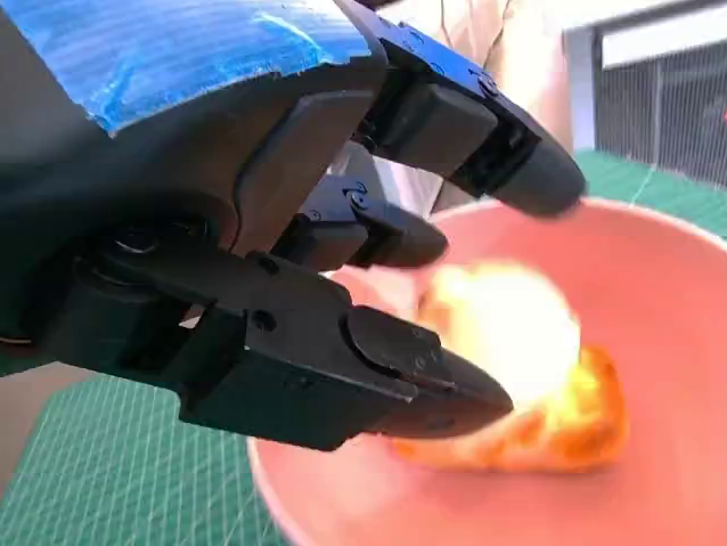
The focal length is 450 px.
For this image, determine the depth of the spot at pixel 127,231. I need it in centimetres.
6.1 centimetres

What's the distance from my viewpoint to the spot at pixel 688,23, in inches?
30.7 inches

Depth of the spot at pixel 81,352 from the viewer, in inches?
2.6 inches

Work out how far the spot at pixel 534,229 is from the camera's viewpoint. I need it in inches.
9.7 inches

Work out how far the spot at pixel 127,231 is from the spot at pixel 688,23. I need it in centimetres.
103.3 centimetres

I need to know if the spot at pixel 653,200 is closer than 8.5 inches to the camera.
nope

